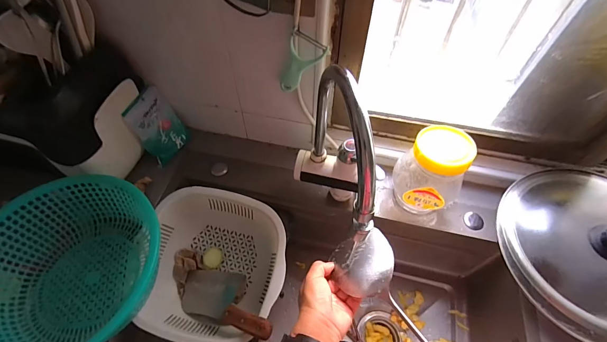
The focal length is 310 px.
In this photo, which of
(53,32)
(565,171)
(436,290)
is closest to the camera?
(53,32)

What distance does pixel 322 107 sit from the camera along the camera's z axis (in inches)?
17.47

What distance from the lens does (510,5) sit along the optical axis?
528 mm

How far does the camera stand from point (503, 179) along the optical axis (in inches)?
25.05

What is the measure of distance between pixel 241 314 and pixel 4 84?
0.51 metres

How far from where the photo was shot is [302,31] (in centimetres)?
45.6

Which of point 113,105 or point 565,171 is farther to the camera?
point 565,171

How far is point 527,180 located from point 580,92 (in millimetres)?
205

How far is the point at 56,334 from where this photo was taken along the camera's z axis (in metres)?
0.47

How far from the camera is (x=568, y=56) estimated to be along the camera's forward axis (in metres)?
0.47

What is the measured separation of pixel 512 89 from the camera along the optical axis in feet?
1.99

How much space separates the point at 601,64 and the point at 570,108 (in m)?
0.10

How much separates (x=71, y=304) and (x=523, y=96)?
84.0 centimetres

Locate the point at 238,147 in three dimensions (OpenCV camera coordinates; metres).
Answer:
(-0.148, -0.052, 0.701)

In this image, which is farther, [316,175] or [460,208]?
[460,208]

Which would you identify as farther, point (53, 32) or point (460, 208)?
point (460, 208)

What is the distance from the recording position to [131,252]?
54.4cm

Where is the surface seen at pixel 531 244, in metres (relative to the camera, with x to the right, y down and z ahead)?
(0.373, 0.120, 0.505)

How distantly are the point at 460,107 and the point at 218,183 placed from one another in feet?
1.81

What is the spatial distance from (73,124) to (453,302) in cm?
83.0

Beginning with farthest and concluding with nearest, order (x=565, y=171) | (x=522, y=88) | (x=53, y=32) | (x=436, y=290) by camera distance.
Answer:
(x=436, y=290)
(x=565, y=171)
(x=522, y=88)
(x=53, y=32)

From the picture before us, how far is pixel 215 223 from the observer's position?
67.0cm

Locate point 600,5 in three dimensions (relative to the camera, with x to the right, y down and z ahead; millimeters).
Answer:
(400, -222, 415)
